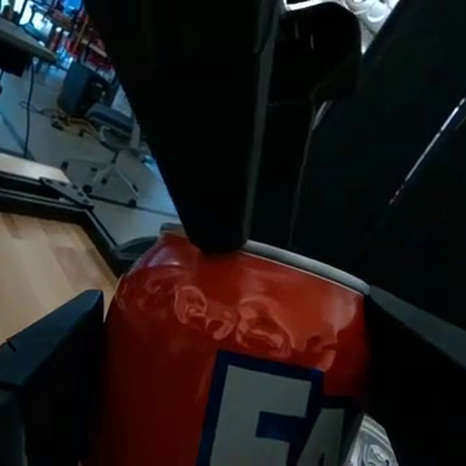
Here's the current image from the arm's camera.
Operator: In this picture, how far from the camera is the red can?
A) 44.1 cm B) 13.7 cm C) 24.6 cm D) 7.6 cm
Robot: D)
